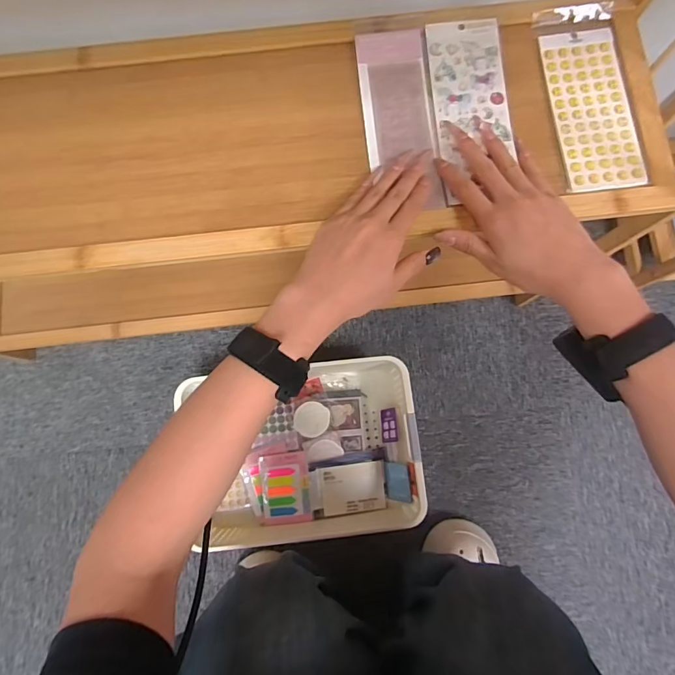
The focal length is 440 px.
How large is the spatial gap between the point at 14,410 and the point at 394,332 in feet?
2.18

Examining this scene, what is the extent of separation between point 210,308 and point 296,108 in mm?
348

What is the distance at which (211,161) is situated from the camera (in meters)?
0.42

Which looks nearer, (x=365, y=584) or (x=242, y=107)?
(x=242, y=107)

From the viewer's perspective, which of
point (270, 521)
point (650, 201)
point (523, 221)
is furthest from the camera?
point (270, 521)

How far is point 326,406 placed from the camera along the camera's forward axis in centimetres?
73.0

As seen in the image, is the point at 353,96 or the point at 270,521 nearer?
the point at 353,96

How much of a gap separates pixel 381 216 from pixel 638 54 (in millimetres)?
308

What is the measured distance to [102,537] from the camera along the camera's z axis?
272 millimetres

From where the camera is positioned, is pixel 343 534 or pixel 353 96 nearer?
pixel 353 96

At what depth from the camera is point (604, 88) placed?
0.42 m

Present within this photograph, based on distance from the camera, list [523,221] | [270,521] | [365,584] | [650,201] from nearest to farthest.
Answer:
1. [523,221]
2. [650,201]
3. [270,521]
4. [365,584]

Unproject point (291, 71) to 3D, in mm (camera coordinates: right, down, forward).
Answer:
(-45, -260, 427)

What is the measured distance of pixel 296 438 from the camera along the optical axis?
0.73 m

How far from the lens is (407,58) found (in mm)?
425

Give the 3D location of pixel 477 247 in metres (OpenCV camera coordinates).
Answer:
(0.121, -0.077, 0.376)

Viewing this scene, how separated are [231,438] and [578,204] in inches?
14.32

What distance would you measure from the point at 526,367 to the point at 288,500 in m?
0.46

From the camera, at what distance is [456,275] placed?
635mm

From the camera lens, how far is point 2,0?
47.8 cm

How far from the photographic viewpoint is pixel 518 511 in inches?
28.19

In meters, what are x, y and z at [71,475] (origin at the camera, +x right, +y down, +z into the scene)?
(-0.442, 0.229, 0.725)

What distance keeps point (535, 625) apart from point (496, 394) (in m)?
0.48
